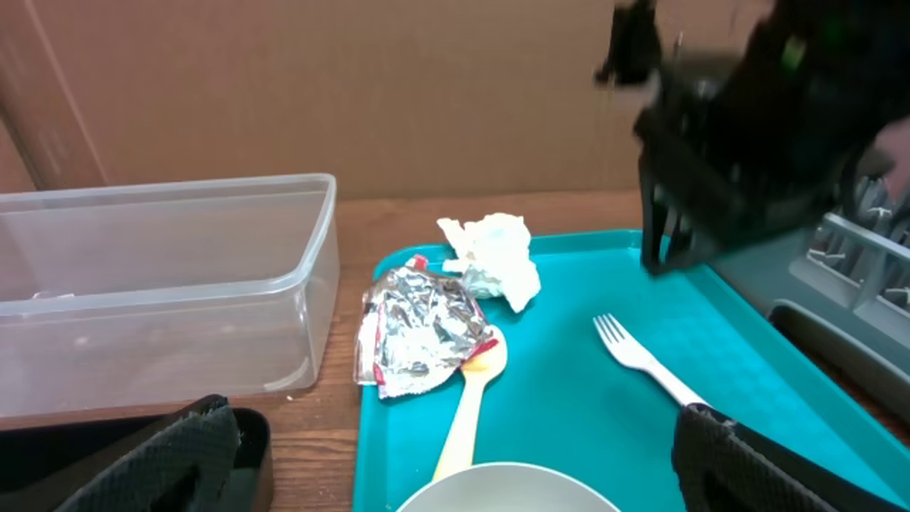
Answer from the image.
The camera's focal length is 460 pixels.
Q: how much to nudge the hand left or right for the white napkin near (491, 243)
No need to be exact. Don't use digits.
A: three centimetres to the right
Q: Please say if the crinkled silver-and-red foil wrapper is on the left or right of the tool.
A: left
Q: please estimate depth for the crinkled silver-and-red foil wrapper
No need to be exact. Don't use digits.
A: thirty-two centimetres
